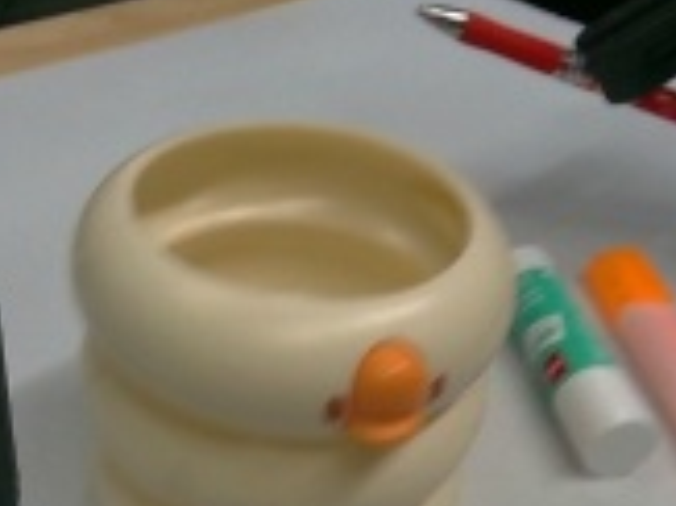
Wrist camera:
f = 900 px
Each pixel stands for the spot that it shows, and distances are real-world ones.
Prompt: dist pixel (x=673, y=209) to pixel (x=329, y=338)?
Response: Looks like 0.314 m.

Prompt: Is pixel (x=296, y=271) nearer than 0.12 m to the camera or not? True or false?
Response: False.

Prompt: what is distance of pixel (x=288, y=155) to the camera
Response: About 0.246 m.

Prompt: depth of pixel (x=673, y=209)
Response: 0.439 m.

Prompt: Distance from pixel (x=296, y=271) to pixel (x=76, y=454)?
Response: Roughly 0.086 m.

